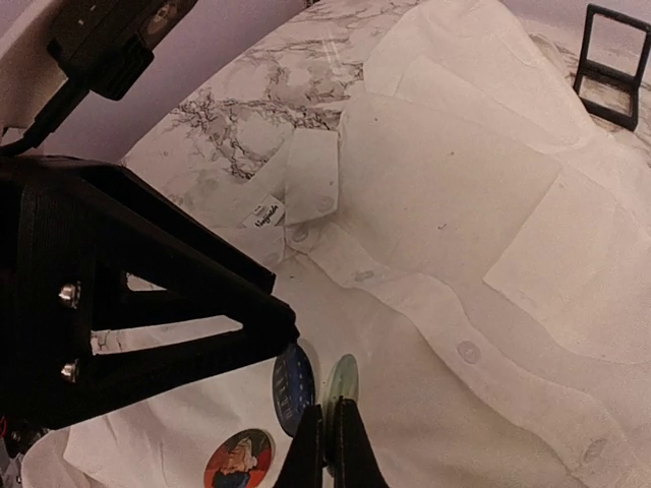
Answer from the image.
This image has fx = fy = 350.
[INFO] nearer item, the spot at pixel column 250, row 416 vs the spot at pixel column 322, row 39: spot at pixel column 250, row 416
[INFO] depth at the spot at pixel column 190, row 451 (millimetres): 190
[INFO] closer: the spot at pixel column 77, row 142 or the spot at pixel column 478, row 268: spot at pixel column 478, row 268
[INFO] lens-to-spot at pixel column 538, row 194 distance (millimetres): 213
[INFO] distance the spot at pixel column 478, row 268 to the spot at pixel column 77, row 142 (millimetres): 524
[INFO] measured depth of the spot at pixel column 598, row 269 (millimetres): 173
